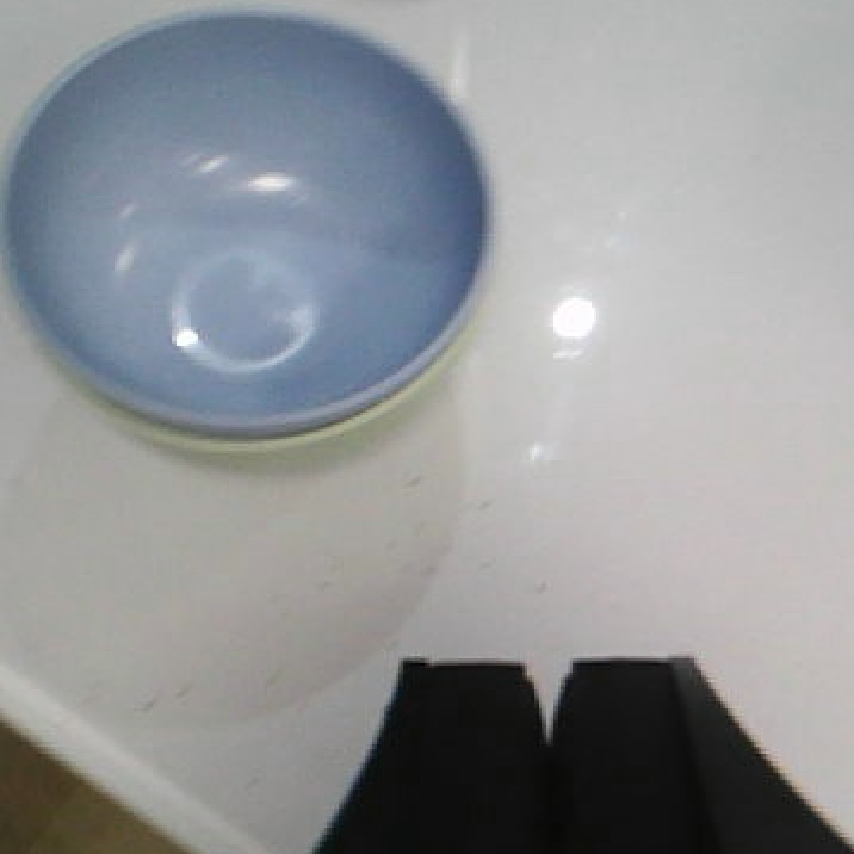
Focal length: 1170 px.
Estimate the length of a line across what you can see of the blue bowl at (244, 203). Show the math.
Physical span ≈ 13.1 cm
Edges: (1, 226), (485, 226)
Span in pixels = 485 − 1 = 484 px
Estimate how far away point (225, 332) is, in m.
0.374
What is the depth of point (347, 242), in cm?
38.3
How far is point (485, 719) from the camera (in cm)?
10.4
